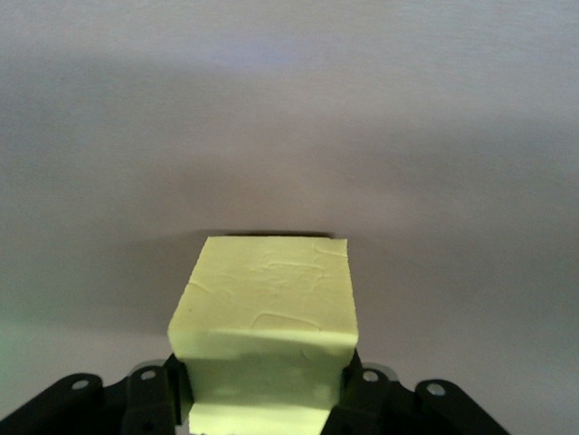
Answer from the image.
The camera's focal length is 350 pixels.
1. The yellow block at x=266, y=318 — depth?
Depth: 11.7 cm.
2. Find the distance between the pale yellow cube at x=272, y=299 and the camera.
Looks like 12.5 cm.
3. the depth at pixel x=316, y=212?
About 16.6 cm from the camera.
4. Can you see whether pixel x=449, y=86 or pixel x=125, y=383 is farther from the camera?
Looks like pixel x=449, y=86.
5. Does the camera see pixel x=328, y=84 from a shorter distance than pixel x=148, y=220? Write 1 for yes and 0 for no.
1
